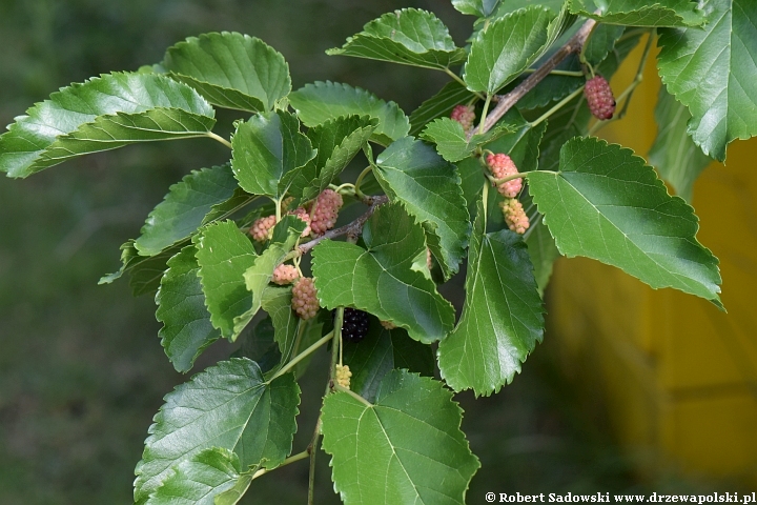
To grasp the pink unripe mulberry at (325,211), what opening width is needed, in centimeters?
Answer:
1.2 centimeters
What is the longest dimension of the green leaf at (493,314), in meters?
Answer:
0.069 meters
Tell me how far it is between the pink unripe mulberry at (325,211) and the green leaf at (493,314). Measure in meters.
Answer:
0.083 meters
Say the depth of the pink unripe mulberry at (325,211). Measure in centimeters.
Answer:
50.0 centimeters
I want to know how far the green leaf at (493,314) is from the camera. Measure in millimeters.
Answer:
495 millimeters
